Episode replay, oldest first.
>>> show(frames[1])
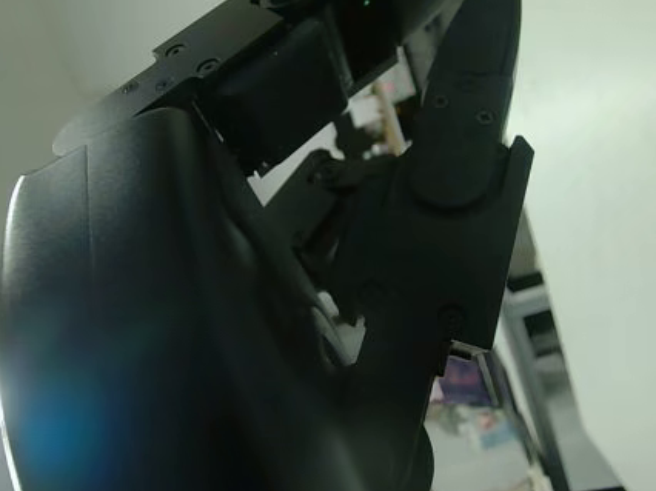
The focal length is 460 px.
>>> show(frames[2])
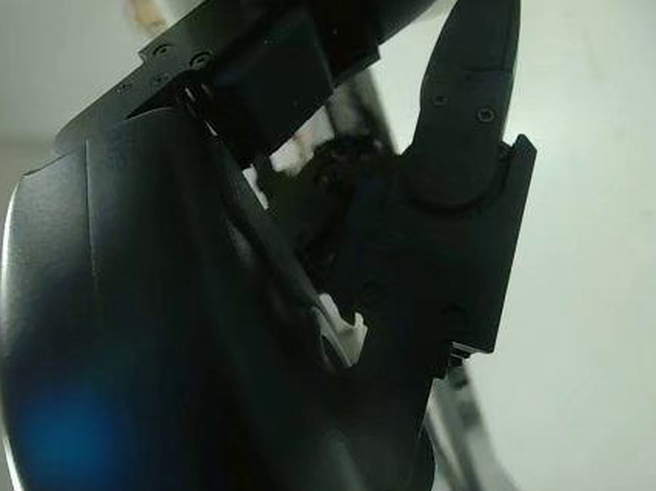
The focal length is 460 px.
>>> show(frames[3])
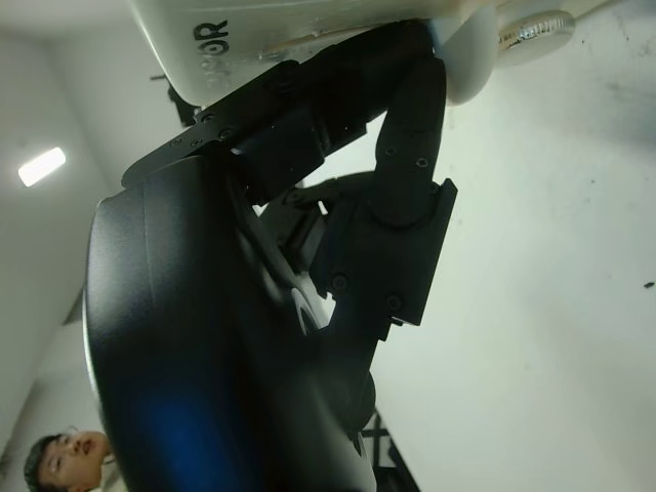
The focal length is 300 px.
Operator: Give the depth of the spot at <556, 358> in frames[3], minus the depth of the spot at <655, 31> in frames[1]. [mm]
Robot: -96 millimeters
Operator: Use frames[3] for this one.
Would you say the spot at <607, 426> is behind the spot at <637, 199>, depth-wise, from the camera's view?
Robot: Yep
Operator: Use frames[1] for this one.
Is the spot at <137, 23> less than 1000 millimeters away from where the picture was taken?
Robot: Nope
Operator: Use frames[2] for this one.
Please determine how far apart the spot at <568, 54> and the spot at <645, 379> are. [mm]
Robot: 162 millimeters
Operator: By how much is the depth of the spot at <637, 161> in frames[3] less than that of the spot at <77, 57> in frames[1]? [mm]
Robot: 1498 millimeters
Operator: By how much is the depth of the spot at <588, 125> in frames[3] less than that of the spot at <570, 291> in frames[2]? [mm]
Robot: 148 millimeters
